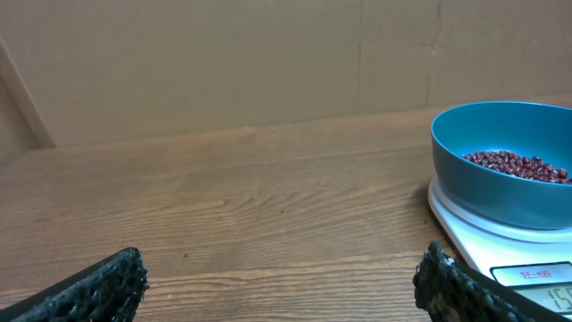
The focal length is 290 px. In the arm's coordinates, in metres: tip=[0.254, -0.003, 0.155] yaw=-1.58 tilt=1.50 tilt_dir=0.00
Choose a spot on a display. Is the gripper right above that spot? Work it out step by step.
Display: pixel (550, 295)
Going straight down, the gripper lands: below the image
Gap right in the image ≈ 0.195 m
Gap up in the image ≈ 0.079 m
Image right, in the arm's axes = (cos(yaw), sin(yaw)) = (cos(-1.58), sin(-1.58)) = (-0.009, -1.000)
Image up, in the arm's axes = (-sin(yaw), cos(yaw)) = (1.000, -0.009)
Move = gap right × image right + gap up × image up = 0.195 × (-0.009, -1.000) + 0.079 × (1.000, -0.009) = (0.077, -0.196) m
New position = tip + move = (0.254, -0.003) + (0.077, -0.196) = (0.331, -0.199) m
Distance to move = √(0.077² + (-0.196)²) = 0.211 m
Lined up (within 0.02 m)? 0.211 ≥ 0.02, so no
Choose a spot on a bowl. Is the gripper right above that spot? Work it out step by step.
Bowl: pixel (523, 128)
Going straight down, the gripper lands: below the image
Gap right in the image ≈ 0.268 m
Gap up in the image ≈ 0.244 m
Image right, in the arm's axes = (cos(yaw), sin(yaw)) = (cos(-1.58), sin(-1.58)) = (-0.009, -1.000)
Image up, in the arm's axes = (-sin(yaw), cos(yaw)) = (1.000, -0.009)
Move = gap right × image right + gap up × image up = 0.268 × (-0.009, -1.000) + 0.244 × (1.000, -0.009) = (0.242, -0.270) m
New position = tip + move = (0.254, -0.003) + (0.242, -0.270) = (0.496, -0.273) m
Distance to move = √(0.242² + (-0.270)²) = 0.363 m
Lined up (within 0.02 m)? 0.363 ≥ 0.02, so no
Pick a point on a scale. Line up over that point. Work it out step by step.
Scale: pixel (521, 256)
Going straight down, the gripper lands: below the image
Gap right in the image ≈ 0.196 m
Gap up in the image ≈ 0.114 m
Image right, in the arm's axes = (cos(yaw), sin(yaw)) = (cos(-1.58), sin(-1.58)) = (-0.009, -1.000)
Image up, in the arm's axes = (-sin(yaw), cos(yaw)) = (1.000, -0.009)
Move = gap right × image right + gap up × image up = 0.196 × (-0.009, -1.000) + 0.114 × (1.000, -0.009) = (0.112, -0.197) m
New position = tip + move = (0.254, -0.003) + (0.112, -0.197) = (0.366, -0.200) m
Distance to move = √(0.112² + (-0.197)²) = 0.227 m
Lined up before moving (within 0.02 m)? 0.227 ≥ 0.02, so no
